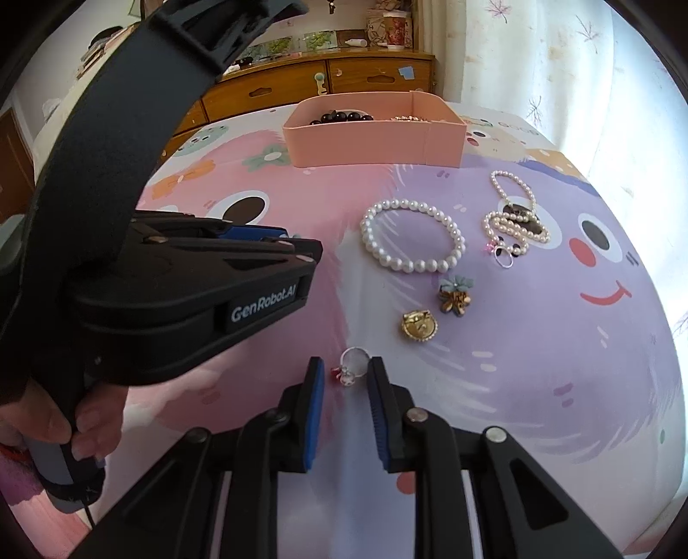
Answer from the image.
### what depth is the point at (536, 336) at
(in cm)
roughly 12.9 centimetres

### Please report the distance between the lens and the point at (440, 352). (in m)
roughly 0.132 metres

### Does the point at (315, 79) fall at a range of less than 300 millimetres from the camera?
no

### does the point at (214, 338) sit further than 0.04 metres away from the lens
yes

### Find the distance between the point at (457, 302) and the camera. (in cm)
roughly 14.2 centimetres

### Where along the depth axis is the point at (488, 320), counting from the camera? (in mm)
roughly 138 millimetres

